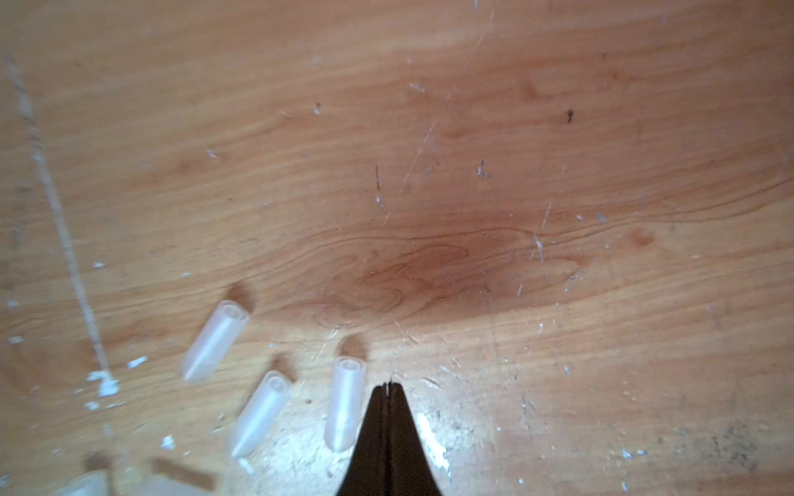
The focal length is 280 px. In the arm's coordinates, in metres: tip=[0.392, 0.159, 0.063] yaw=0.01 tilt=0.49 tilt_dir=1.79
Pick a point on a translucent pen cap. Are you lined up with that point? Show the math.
Translucent pen cap: at (230, 317)
Going straight down, the gripper lands at: (394, 349)
Gap right in the image ≈ -0.078 m
Gap up in the image ≈ 0.017 m
Image right, in the arm's axes = (cos(yaw), sin(yaw)) = (cos(0.01), sin(0.01)) = (1.000, 0.010)
Image up, in the arm's axes = (-sin(yaw), cos(yaw)) = (-0.010, 1.000)
Move = gap right × image right + gap up × image up = -0.078 × (1.000, 0.010) + 0.017 × (-0.010, 1.000) = (-0.078, 0.016) m
Goal = tip + move = (0.392, 0.159) + (-0.078, 0.016) = (0.314, 0.175) m
Distance to move = √((-0.078)² + 0.016²) = 0.080 m
Lined up (within 0.02 m)? 0.080 ≥ 0.02, so no
